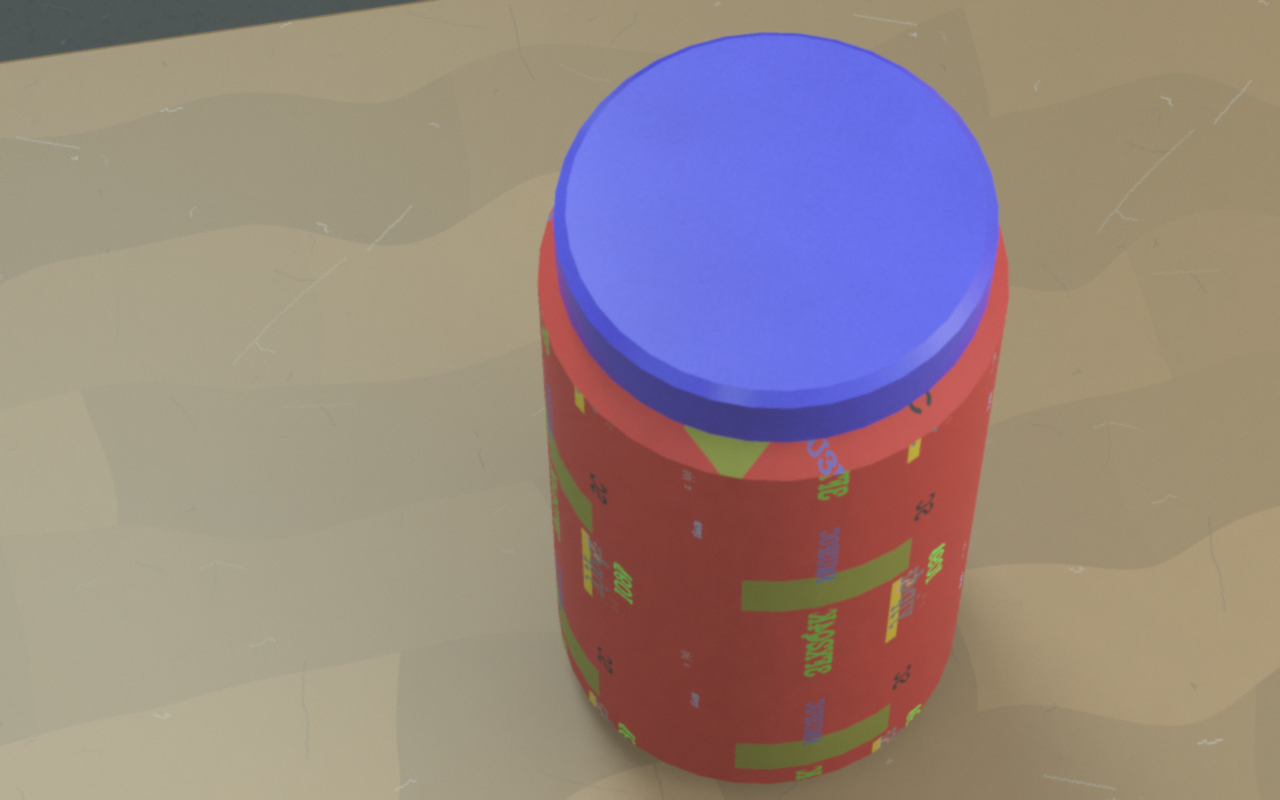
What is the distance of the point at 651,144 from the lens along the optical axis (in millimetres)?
568

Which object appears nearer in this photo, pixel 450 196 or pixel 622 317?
pixel 622 317

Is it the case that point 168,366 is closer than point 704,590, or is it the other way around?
point 704,590

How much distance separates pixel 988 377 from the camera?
0.576 m

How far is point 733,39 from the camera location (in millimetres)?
578

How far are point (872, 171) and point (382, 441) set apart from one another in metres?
0.176

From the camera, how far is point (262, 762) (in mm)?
675

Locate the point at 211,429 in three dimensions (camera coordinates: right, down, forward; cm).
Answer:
(-8.7, 0.6, 71.1)

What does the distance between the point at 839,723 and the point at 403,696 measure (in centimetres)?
8.9

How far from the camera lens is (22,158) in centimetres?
74.4

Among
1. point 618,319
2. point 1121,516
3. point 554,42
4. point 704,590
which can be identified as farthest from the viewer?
point 554,42

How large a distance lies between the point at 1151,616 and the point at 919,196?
0.157m

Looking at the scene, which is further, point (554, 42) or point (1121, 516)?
point (554, 42)

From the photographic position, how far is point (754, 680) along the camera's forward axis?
0.626 metres

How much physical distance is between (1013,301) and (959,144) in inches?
6.33

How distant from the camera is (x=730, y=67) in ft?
1.888

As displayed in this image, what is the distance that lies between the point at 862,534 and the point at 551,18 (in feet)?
0.705

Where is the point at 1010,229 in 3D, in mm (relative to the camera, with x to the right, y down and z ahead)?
(77, -36, 734)

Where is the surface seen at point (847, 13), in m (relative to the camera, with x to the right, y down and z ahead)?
(0.045, -0.084, 0.761)

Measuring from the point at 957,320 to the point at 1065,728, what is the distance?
0.491ft

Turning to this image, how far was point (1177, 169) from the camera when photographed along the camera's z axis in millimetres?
741

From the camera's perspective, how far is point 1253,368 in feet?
2.351

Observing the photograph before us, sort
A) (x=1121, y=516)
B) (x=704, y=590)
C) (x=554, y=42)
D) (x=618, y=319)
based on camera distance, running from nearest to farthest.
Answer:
(x=618, y=319), (x=704, y=590), (x=1121, y=516), (x=554, y=42)
